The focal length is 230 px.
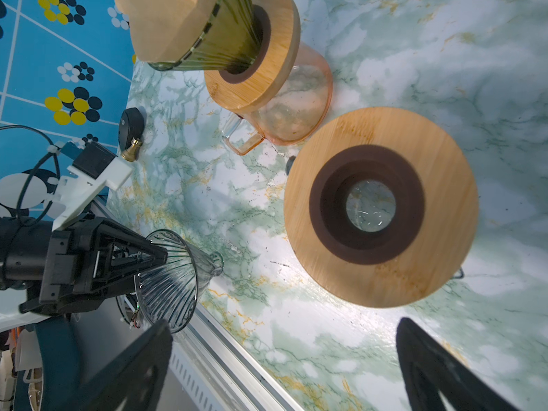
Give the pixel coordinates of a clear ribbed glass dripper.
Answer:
[170,281]

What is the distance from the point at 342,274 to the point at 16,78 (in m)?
0.704

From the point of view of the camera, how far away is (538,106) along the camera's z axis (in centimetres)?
15.5

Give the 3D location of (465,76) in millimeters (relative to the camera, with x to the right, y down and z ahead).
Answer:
(158, -100, 180)

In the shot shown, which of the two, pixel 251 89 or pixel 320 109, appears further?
pixel 320 109

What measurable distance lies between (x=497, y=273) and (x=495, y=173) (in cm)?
7.1

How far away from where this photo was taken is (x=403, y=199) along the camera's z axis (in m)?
0.113

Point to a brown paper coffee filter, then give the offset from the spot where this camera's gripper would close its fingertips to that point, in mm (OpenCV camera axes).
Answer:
[163,25], offset (-66, -145, 36)

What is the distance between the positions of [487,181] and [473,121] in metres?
0.046

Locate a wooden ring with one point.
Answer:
[380,228]

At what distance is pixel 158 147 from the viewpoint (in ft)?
1.502

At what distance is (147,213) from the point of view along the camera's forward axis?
0.469 m

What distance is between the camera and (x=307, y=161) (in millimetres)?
143

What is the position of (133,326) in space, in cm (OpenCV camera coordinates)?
(-27.8, 22.6, 47.3)

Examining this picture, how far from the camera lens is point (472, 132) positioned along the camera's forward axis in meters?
0.177

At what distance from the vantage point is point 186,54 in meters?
0.135

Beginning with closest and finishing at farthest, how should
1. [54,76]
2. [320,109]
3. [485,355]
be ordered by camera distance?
1. [485,355]
2. [320,109]
3. [54,76]

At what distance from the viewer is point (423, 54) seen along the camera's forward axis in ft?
0.653

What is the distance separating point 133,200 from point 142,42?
1.392ft

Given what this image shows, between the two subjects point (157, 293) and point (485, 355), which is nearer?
point (485, 355)
